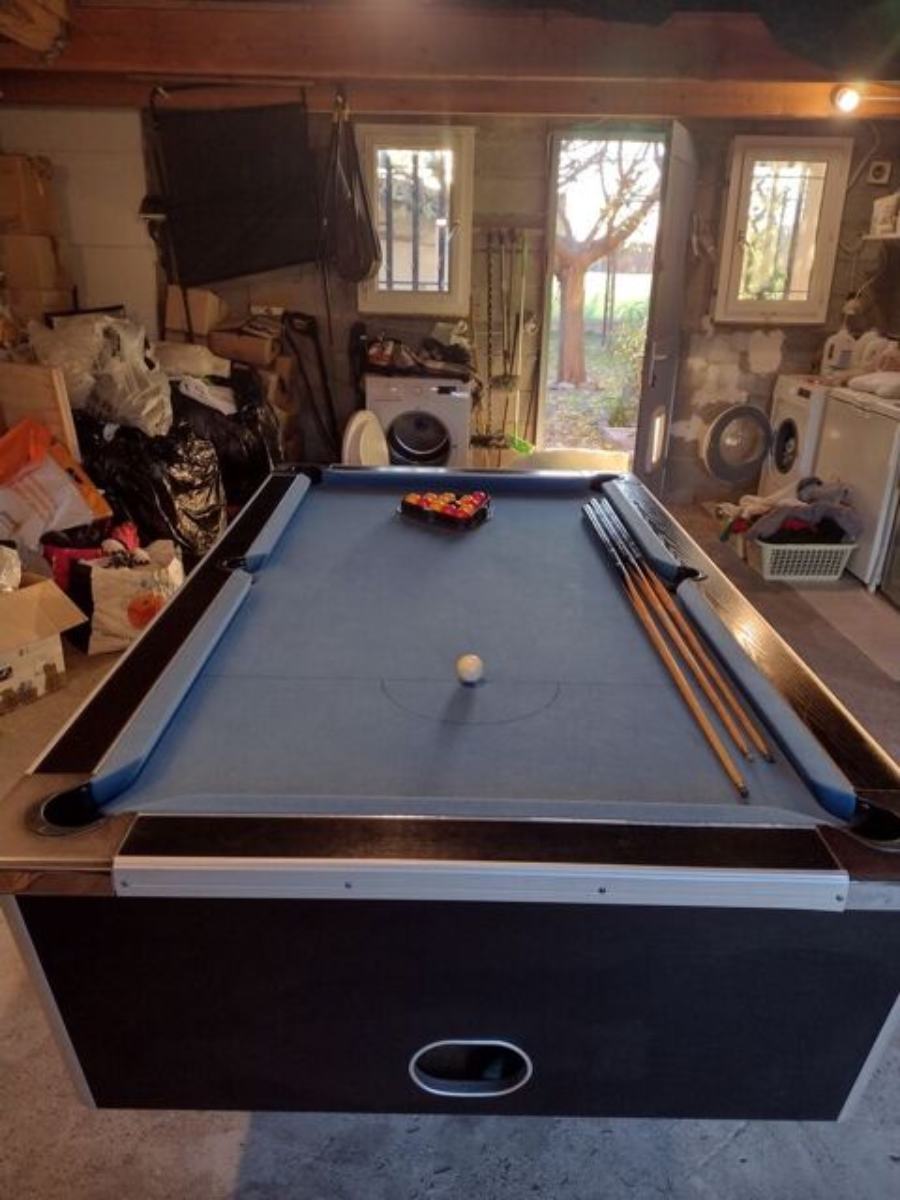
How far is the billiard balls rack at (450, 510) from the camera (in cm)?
275.7
